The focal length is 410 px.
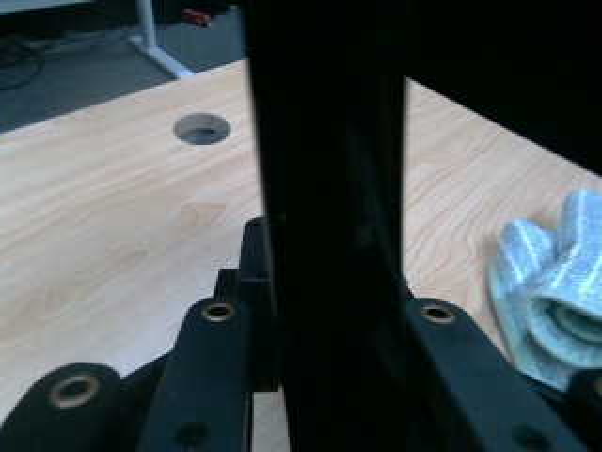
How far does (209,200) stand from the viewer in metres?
0.297

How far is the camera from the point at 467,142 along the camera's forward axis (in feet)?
1.316

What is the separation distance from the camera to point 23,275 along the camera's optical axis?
0.753 ft

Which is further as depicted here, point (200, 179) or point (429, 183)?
point (429, 183)

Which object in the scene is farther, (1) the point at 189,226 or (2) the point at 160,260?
(1) the point at 189,226

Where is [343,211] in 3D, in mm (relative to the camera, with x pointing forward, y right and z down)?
(55, 5, -2)

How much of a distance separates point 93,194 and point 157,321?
0.117 meters

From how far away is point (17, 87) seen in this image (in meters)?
1.414

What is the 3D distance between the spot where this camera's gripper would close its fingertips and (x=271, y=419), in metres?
0.125

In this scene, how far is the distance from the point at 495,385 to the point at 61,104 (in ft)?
5.444

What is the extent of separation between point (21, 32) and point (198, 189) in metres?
1.871

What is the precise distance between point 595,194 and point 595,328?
0.389ft

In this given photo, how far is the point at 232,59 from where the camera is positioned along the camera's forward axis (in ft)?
5.810

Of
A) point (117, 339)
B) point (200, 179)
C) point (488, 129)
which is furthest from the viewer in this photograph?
point (488, 129)

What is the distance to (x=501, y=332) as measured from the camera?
25.9cm

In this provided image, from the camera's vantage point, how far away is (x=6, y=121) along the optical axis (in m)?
1.284

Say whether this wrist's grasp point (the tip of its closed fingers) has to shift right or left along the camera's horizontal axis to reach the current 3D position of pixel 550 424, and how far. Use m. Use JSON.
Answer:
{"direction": "right", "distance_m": 0.031}

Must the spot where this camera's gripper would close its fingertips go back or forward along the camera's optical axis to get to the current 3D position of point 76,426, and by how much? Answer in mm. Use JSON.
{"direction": "back", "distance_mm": 66}

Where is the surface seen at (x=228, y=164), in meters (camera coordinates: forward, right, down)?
(0.327, -0.059, -0.049)

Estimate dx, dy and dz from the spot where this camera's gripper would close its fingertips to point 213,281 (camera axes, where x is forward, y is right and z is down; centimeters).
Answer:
(13.6, -5.4, 2.7)

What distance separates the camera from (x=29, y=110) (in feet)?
4.384

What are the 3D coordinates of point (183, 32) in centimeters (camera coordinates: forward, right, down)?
(187.9, -55.7, -91.1)

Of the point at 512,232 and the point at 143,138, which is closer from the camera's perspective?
the point at 512,232

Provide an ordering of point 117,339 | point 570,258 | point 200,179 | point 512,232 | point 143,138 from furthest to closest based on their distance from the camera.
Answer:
1. point 143,138
2. point 200,179
3. point 512,232
4. point 570,258
5. point 117,339

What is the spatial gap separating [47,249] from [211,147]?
15.0 cm

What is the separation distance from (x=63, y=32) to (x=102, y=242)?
191.2 cm

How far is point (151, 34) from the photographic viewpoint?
1.640 meters
